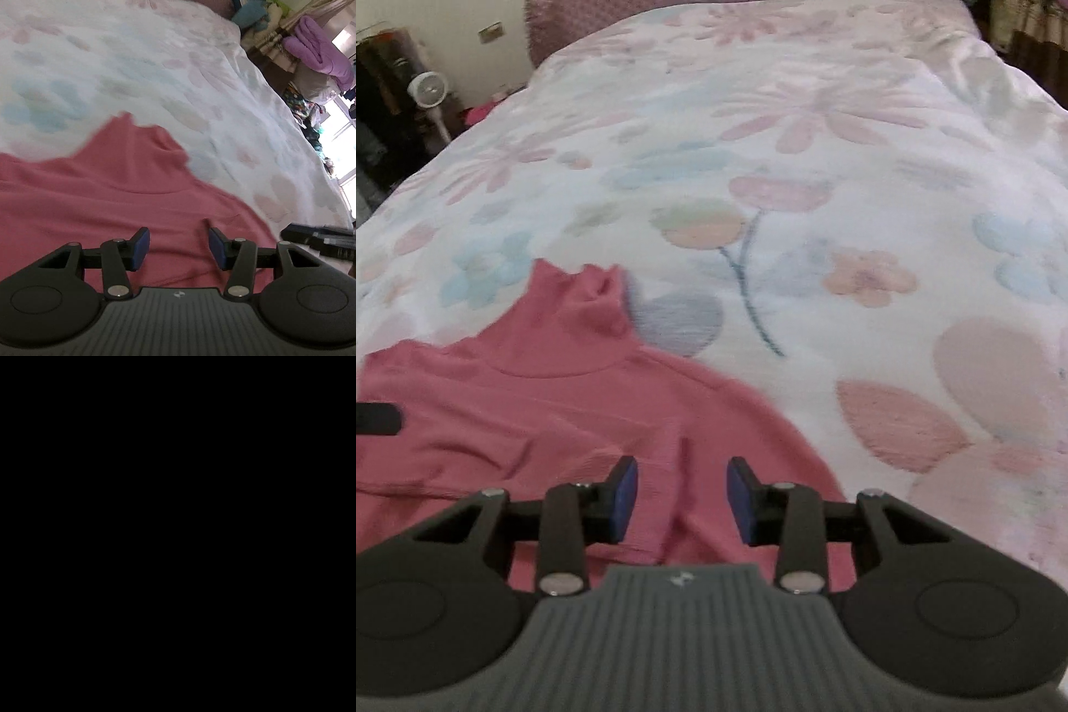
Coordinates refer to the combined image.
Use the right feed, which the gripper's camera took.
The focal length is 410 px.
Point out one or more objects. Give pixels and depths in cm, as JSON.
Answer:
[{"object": "small fan", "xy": [428, 93], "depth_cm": 153.3}, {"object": "floral bedspread", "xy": [825, 182], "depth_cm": 40.3}]

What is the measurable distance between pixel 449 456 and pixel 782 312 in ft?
0.910

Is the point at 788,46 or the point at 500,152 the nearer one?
the point at 500,152

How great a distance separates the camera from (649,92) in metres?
0.783

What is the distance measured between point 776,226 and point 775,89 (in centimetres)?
46.7

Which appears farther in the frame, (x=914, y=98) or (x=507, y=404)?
(x=914, y=98)

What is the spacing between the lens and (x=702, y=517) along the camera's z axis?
0.671ft

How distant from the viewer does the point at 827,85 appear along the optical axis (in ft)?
2.044

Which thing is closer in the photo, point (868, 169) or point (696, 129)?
point (868, 169)

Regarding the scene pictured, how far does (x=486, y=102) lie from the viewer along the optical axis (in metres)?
1.940

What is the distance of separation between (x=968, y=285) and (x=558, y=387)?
0.332 m

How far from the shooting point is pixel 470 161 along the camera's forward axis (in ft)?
2.546

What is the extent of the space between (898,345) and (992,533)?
0.469 feet

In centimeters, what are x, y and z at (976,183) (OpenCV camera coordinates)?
(29.5, -19.2, 35.4)

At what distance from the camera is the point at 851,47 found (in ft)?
2.675

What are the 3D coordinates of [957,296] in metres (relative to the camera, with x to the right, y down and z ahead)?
(0.192, -0.047, 0.277)

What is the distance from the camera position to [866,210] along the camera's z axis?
0.359m

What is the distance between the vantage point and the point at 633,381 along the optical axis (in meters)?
0.285
